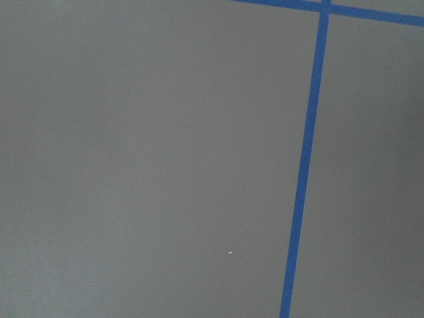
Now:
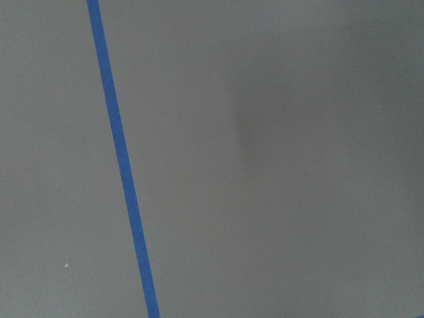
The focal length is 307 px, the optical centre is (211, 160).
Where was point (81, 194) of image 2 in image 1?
[256, 199]
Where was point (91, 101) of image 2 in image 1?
[289, 125]
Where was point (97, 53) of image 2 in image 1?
[307, 87]
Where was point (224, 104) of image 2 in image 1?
[399, 161]
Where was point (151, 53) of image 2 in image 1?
[351, 99]
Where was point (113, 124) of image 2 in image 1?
[300, 150]
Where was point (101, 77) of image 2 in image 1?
[303, 108]
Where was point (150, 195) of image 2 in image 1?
[310, 218]
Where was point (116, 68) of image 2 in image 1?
[319, 104]
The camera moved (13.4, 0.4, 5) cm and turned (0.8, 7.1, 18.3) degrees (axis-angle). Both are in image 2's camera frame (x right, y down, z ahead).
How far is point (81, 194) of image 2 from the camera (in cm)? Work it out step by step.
Match in image 1: (256, 199)
Lens distortion: small
Corrected for the turn = (256, 199) rotated by (-0.8, -7.1, -18.3) degrees = (229, 193)
Shift in x = 229 - 81 = 148 px
Pixels from centre = 229 - 211 = 18 px
Depth = (focal length * move right - pixels from centre * move ahead) / shift = (307 * 13.4 - 18 * 5) / 148 = (4113.8 - 90) / 148 = 4023.8 / 148 = 27.2 cm
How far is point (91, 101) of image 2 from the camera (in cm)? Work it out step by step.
Match in image 1: (289, 125)
Lens distortion: small
Corrected for the turn = (289, 125) rotated by (-0.8, -7.1, -18.3) degrees = (236, 114)
Shift in x = 236 - 91 = 145 px
Pixels from centre = 236 - 211 = 25 px
Depth = (focal length * move right - pixels from centre * move ahead) / shift = (307 * 13.4 - 25 * 5) / 145 = (4113.8 - 125) / 145 = 3988.8 / 145 = 27.5 cm
